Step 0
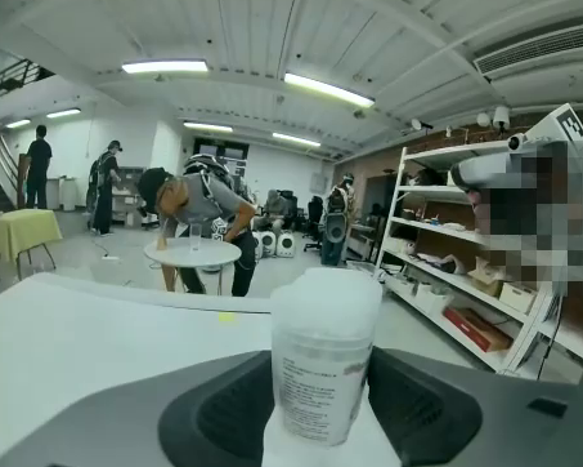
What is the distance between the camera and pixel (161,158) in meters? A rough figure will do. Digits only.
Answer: 4.4
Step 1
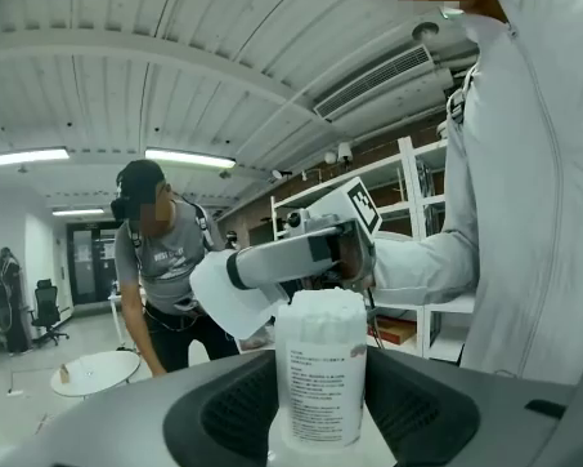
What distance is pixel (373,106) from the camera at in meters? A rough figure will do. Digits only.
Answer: 1.9
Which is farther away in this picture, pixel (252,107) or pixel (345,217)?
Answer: pixel (252,107)
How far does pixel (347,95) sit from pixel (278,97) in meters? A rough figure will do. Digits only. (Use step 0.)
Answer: 1.8
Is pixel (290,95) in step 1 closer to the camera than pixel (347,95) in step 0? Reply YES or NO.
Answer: YES
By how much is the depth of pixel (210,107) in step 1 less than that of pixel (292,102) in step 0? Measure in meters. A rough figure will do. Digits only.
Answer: 1.5
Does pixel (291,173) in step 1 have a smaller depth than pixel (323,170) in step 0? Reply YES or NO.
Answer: YES
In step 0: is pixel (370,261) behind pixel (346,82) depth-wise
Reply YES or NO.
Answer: YES
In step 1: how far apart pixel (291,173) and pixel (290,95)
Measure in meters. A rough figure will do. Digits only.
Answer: 1.2
